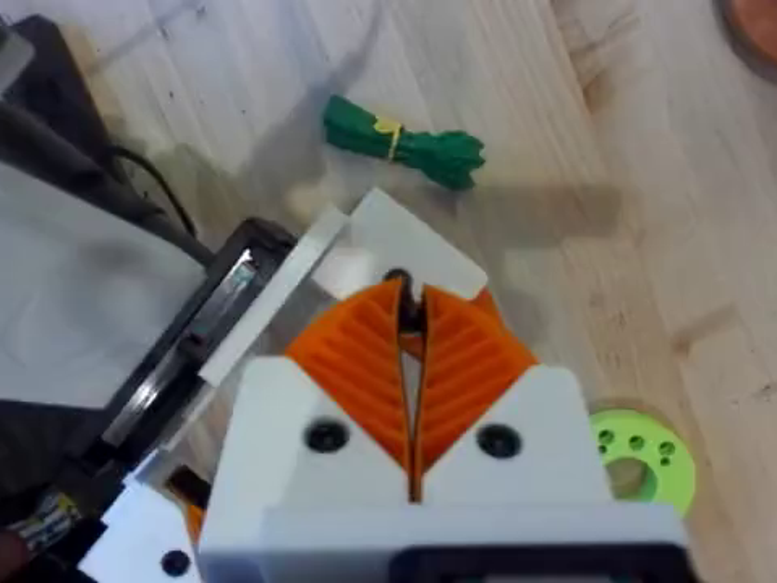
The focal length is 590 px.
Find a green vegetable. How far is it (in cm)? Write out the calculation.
Position in the image: (405, 138)
Edges: (322, 111), (479, 168)
Span in the image = sqrt((479 - 322)^2 + (168 - 111)^2) = 167 px
Real span ≈ 10.1 cm
Depth = focal length * real span / span in the image = 590 * 10.1 / 167 = 35.7 cm
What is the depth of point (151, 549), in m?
0.222
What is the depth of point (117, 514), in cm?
22.0
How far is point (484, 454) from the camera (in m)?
0.112
